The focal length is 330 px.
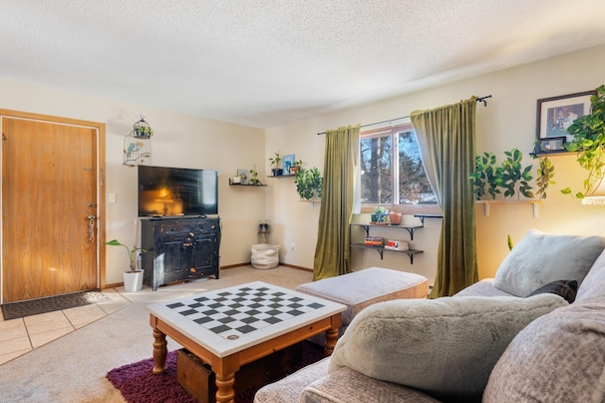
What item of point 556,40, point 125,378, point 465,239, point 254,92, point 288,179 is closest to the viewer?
point 125,378

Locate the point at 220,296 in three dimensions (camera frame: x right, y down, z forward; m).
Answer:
(-0.56, 0.65, 2.23)

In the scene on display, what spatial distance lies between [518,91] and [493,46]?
66 cm

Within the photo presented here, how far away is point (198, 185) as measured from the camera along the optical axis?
4677mm

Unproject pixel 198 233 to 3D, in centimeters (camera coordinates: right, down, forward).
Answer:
(-142, 44, 446)

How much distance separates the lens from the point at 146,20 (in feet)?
7.69

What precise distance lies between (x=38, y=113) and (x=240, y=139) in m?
2.70

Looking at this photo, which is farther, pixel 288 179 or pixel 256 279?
pixel 288 179

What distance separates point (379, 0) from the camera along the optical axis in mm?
2134

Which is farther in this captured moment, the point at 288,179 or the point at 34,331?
the point at 288,179

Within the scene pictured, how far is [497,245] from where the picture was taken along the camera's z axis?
3.30 meters

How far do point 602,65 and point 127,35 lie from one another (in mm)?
3881

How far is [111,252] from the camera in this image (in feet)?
13.7

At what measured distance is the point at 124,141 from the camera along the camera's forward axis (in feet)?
14.0

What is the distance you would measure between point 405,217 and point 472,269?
1.01 m

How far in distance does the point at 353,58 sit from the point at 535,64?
5.62 ft

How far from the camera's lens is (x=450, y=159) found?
136 inches

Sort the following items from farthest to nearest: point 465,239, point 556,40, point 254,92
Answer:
point 254,92
point 465,239
point 556,40

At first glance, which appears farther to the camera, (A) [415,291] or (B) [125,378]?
(A) [415,291]

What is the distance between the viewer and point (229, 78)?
11.4ft

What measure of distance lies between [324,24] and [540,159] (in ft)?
7.41

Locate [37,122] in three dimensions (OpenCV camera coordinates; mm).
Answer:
(-3006, -898, 3671)

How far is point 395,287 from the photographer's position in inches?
101
